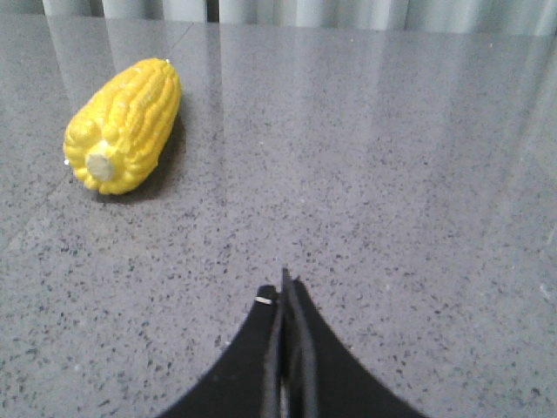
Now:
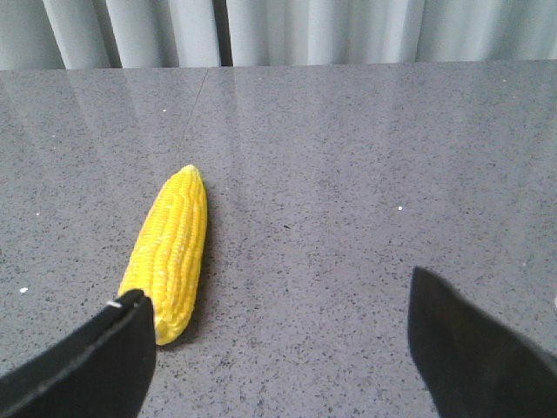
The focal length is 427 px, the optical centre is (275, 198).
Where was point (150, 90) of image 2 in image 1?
[131, 31]
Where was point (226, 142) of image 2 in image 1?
[207, 67]
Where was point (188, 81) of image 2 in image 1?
[172, 28]
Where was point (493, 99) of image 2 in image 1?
[482, 55]
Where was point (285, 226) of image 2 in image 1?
[266, 124]
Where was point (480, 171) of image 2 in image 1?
[472, 97]
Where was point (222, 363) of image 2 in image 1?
[186, 215]
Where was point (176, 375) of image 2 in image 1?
[130, 222]
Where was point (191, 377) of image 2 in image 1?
[148, 224]
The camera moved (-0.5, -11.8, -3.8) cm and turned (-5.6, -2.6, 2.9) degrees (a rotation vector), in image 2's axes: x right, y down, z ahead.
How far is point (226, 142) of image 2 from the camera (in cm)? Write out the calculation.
Same point in image 1: (207, 67)
Lens distortion: small
Without the rotation = (207, 67) rotated by (5.6, 2.6, -2.9) degrees = (217, 24)
Shift in y = 24 - 142 = -118 px
Pixels from centre = 24 - 198 = -174 px
Depth = (focal length * move down - pixels from centre * move ahead) / shift = (427 * (-11.8) - (-174) * (-3.8)) / (-118) = (-5038.6 - 661.2) / (-118) = -5699.8 / (-118) = 48.3 cm
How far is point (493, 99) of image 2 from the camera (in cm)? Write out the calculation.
Same point in image 1: (482, 55)
Lens distortion: small
Without the rotation = (482, 55) rotated by (5.6, 2.6, -2.9) degrees = (506, -9)
Shift in y = -9 - 99 = -108 px
Pixels from centre = -9 - 198 = -207 px
Depth = (focal length * move down - pixels from centre * move ahead) / shift = (427 * (-11.8) - (-207) * (-3.8)) / (-108) = (-5038.6 - 786.6) / (-108) = -5825.2 / (-108) = 53.9 cm
